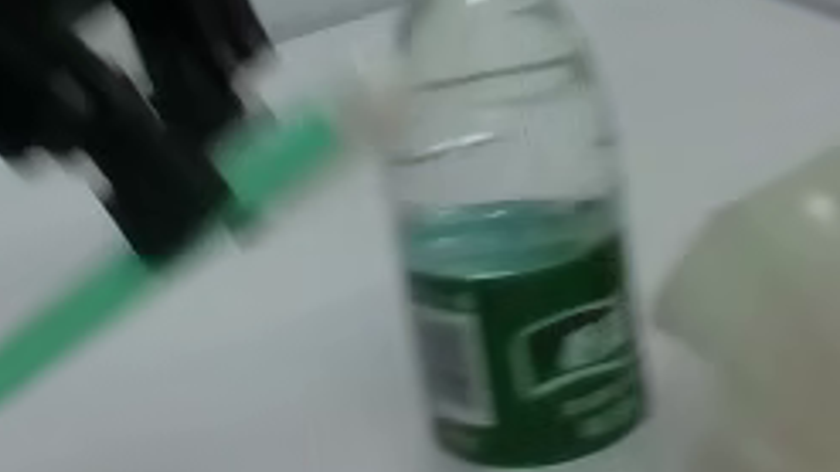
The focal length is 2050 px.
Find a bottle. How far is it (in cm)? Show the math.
Pixel: (501, 161)
Opposite edges: (400, 218), (619, 190)
Size in pixels = sqrt((619 - 400)^2 + (218 - 190)^2) = 221 px
Physical size: about 5.5 cm
Depth = focal length * physical size / size in pixels = 2050 * 5.5 / 221 = 51.0 cm
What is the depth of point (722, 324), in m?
0.537
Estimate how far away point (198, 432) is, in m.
0.631
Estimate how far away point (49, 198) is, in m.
0.846
